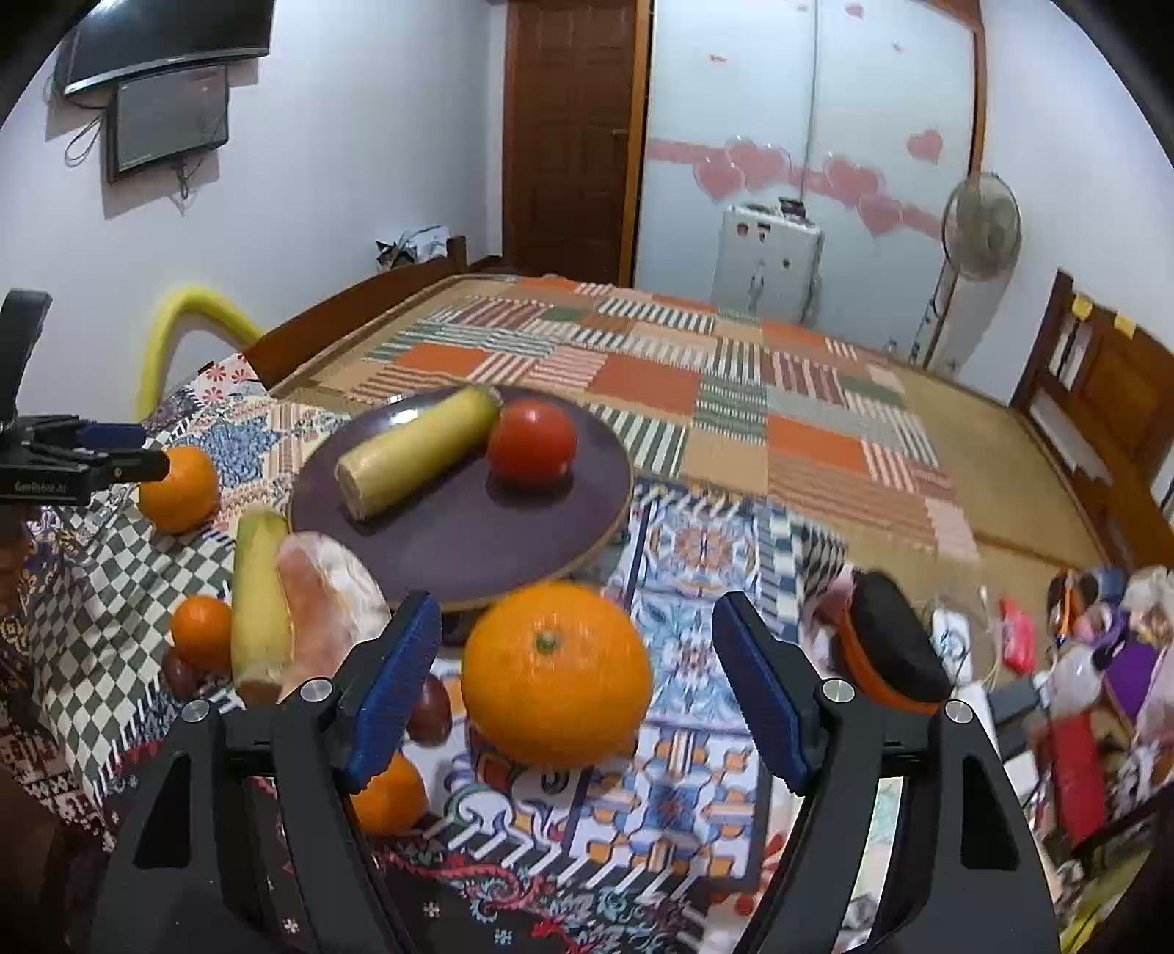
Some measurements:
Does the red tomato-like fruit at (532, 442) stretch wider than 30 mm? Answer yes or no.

Yes.

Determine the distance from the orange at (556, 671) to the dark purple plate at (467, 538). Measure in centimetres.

11.4 cm.

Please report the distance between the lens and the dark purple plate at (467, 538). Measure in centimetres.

22.5 cm.

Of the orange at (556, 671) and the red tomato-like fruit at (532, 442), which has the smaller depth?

The orange.

